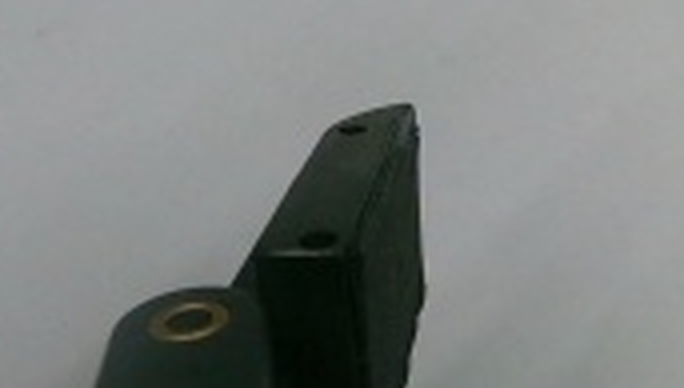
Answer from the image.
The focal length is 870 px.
In this image, the depth of point (x=50, y=150) is roughly 174 millimetres.
The estimated depth of point (x=514, y=254) from the camera is 163 millimetres.
The photo places point (x=618, y=54) at a depth of 185 millimetres.
Point (x=90, y=218) and point (x=122, y=226) are 6 millimetres apart.
The estimated depth of point (x=10, y=194) from the camera is 169 millimetres.
Point (x=462, y=274) has a depth from the camera of 162 millimetres.
